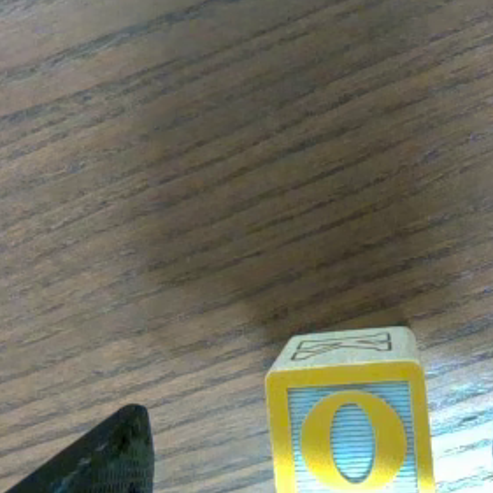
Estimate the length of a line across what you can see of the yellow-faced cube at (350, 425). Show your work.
Physical size ≈ 2.8 cm
Opposite edges: (271, 433), (427, 419)
Size in the image = √((427 - 271)² + (433 - 419)²) = 157 px
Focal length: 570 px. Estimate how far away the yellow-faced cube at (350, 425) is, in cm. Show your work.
Distance from the camera = focal length · physical size / size in the image = 570 · 2.8 / 157 = 10.2 cm
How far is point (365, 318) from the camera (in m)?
0.134
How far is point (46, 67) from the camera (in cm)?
13.9
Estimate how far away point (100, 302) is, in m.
0.140
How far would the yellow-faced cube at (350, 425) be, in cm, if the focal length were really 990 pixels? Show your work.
Distance from the camera = focal length · physical size / size in the image = 990 · 2.8 / 157 = 17.7 cm
